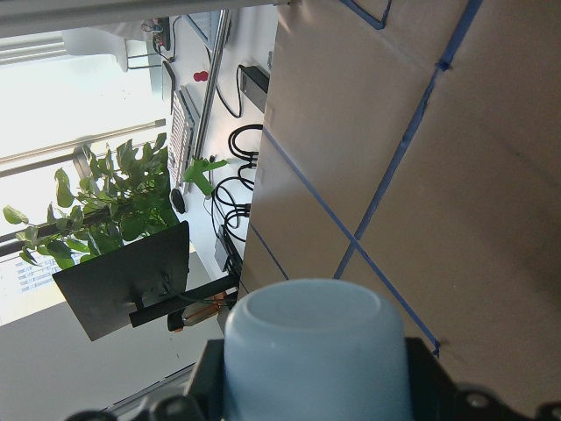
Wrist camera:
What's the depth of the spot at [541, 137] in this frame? 11.3 inches
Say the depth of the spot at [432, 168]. 14.9 inches
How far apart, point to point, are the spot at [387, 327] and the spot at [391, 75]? 12.5 inches
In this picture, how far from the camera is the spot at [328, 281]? 5.8 inches
